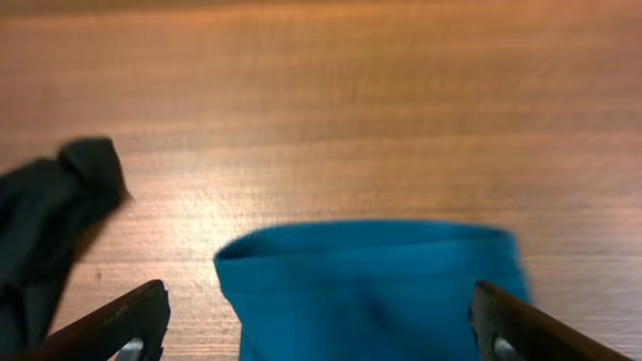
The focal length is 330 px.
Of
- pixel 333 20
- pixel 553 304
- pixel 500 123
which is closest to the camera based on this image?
pixel 553 304

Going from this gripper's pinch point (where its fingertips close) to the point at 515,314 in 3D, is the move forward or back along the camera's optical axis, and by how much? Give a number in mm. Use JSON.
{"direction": "back", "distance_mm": 21}

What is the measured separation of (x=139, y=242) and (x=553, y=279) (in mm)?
254

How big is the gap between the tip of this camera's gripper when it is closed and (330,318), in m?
0.108

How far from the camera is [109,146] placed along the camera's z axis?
22.9 centimetres

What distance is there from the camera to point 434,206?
198mm

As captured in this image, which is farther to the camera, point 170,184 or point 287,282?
point 170,184

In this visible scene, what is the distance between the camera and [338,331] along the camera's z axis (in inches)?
7.48

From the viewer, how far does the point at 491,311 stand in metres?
0.084

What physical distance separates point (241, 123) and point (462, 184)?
0.149 meters

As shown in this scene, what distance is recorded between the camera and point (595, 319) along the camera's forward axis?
0.579ft

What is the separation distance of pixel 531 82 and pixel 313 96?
0.460 ft

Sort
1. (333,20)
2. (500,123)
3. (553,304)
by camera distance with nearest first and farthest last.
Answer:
(553,304), (500,123), (333,20)

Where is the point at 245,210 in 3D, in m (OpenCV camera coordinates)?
(-0.049, 0.019, 0.211)

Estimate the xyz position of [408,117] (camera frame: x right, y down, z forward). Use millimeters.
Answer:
(56, -41, 210)

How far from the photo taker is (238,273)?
0.665 feet

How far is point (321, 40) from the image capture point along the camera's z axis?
228mm

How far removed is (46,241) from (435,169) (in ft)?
0.796

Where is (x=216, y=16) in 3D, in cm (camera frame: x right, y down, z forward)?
(-7.9, -12.3, 24.2)

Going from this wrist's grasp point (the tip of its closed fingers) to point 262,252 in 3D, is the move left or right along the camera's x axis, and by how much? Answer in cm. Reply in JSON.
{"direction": "left", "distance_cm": 3.6}

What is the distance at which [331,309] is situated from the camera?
0.193 meters

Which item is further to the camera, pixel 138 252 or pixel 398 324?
pixel 138 252

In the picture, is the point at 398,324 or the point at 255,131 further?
the point at 255,131

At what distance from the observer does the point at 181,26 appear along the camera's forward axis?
24.4 cm

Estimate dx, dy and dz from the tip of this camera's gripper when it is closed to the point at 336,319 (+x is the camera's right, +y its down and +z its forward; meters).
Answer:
(0.010, 0.048, 0.096)

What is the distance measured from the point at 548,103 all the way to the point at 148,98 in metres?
0.270
